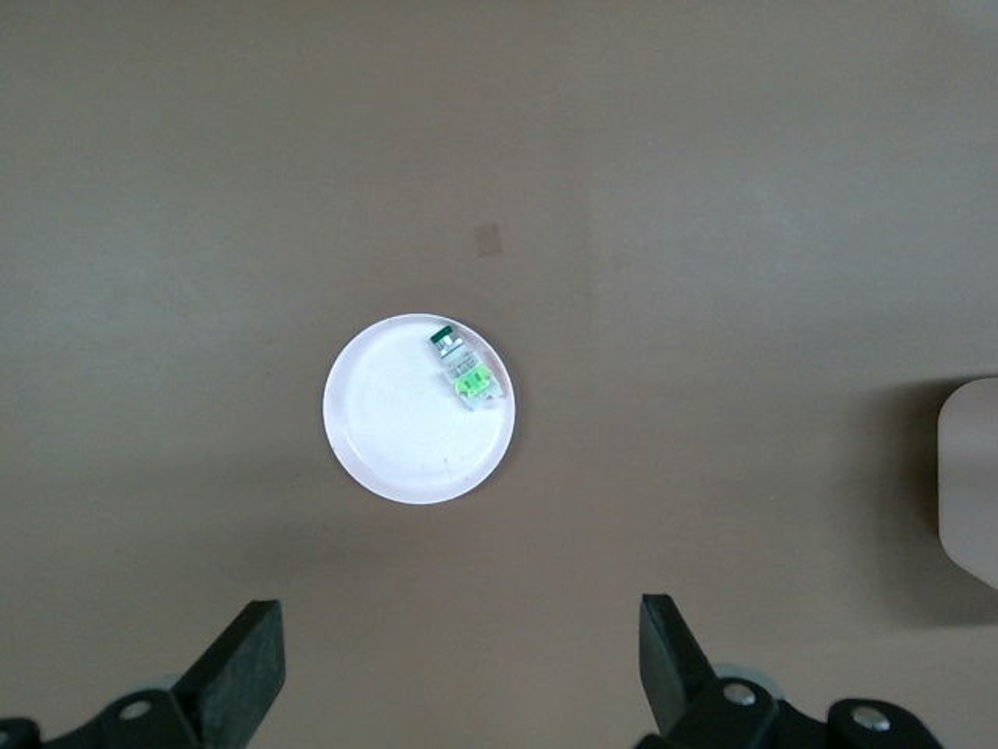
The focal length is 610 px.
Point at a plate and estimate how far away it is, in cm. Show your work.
Pixel: (403, 433)
Endpoints: (323, 408), (515, 408)
Size in pixels = 515 - 323 = 192 px
Actual size ≈ 18.6 cm
Distance from the camera = focal length × actual size / size in pixels = 610 × 18.6 / 192 = 59.1 cm
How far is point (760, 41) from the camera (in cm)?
57.5
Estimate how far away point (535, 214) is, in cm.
58.7
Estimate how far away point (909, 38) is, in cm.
57.5
